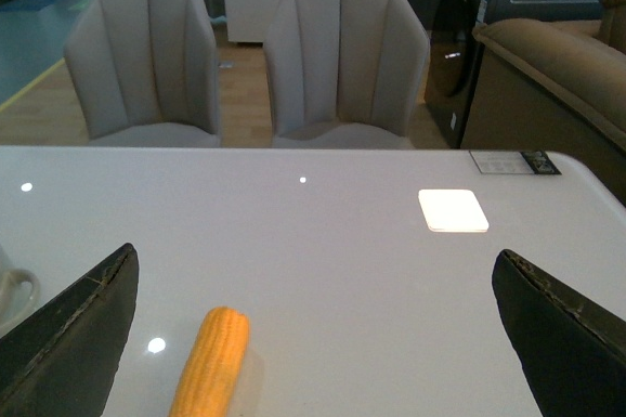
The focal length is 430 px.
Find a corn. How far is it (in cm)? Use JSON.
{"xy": [212, 366], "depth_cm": 38.3}
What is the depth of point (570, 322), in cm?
7.6
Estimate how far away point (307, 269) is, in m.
0.56
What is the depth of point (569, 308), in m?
0.08
